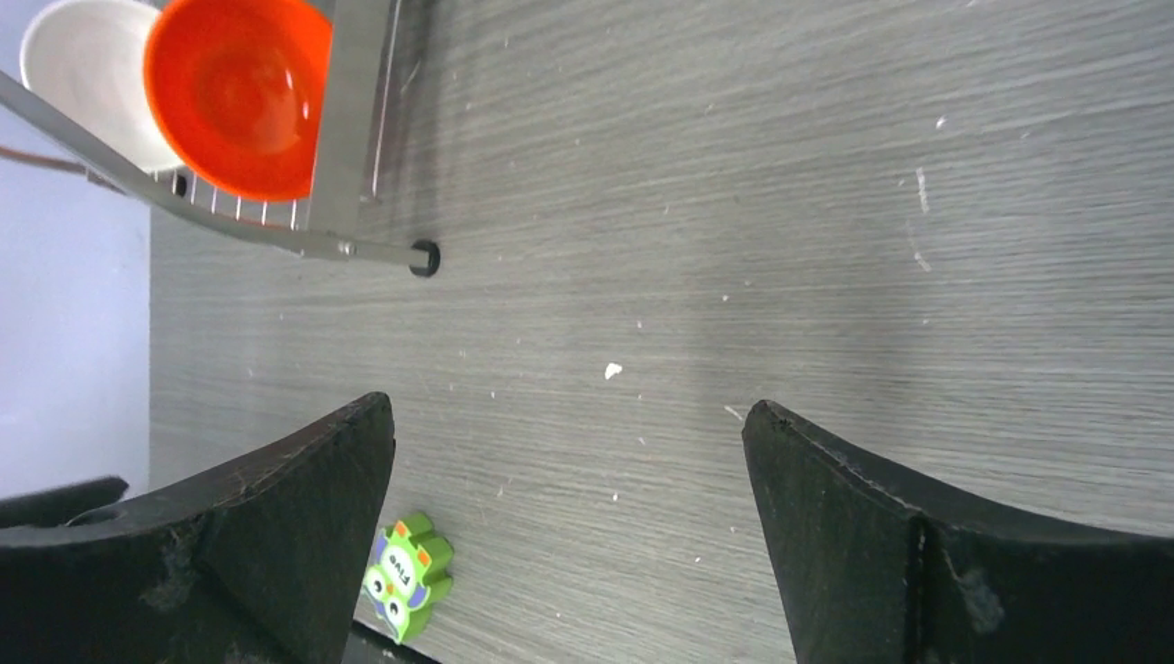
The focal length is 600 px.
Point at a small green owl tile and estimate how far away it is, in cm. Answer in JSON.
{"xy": [404, 581], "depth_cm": 36.4}
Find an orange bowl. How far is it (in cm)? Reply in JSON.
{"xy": [238, 51], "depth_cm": 31.7}
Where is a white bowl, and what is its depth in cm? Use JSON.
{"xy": [83, 42], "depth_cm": 41.7}
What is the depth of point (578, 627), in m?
0.31
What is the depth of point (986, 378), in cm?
20.9
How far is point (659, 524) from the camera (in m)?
0.28
